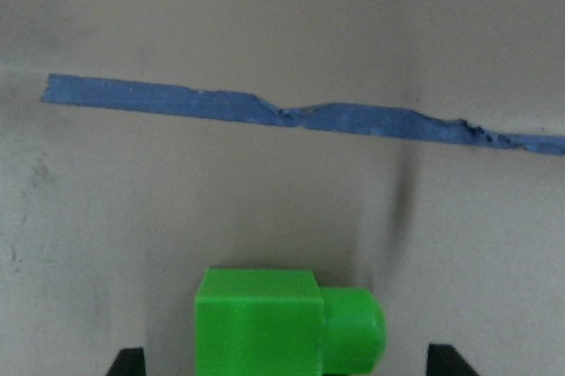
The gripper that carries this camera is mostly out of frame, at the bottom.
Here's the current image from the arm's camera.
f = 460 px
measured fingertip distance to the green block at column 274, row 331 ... 3.3 centimetres
